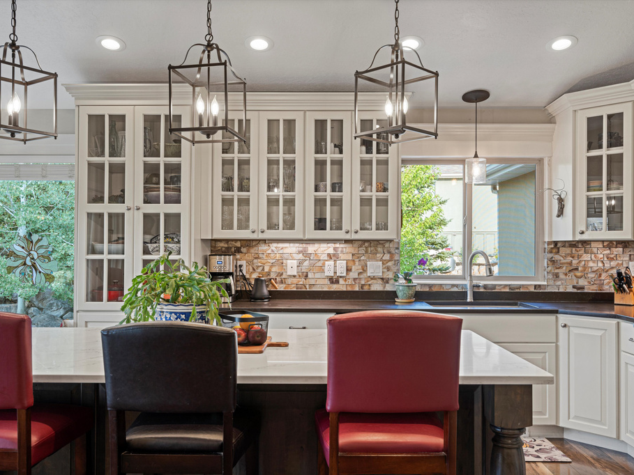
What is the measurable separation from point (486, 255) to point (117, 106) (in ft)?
9.81

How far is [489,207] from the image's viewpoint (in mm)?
3722

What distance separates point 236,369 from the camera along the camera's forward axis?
1262 mm

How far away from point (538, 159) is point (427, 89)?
116cm

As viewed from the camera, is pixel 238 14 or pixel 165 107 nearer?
pixel 238 14

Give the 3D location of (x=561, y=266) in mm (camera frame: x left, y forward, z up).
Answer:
(-1970, 3565, -234)

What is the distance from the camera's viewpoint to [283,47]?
2.83 metres

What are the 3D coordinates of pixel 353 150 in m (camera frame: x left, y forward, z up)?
(-0.27, 3.30, 0.66)

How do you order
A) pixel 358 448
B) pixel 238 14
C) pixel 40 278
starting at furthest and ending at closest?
pixel 40 278
pixel 238 14
pixel 358 448

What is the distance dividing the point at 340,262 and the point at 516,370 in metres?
2.20

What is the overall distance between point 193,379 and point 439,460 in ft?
2.47

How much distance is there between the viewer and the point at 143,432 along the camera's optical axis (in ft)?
4.39

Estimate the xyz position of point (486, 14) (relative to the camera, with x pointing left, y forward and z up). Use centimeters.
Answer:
(-96, 251, 127)

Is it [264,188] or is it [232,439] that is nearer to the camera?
[232,439]

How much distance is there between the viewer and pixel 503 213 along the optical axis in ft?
12.2

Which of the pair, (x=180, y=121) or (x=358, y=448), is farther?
(x=180, y=121)

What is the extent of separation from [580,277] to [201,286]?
318 centimetres

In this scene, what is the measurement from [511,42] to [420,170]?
121cm

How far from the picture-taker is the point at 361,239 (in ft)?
10.9

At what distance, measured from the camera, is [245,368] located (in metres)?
1.44

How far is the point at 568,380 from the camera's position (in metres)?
2.94

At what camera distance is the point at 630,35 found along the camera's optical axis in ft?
8.72

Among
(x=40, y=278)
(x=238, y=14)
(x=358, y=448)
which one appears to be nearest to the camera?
(x=358, y=448)
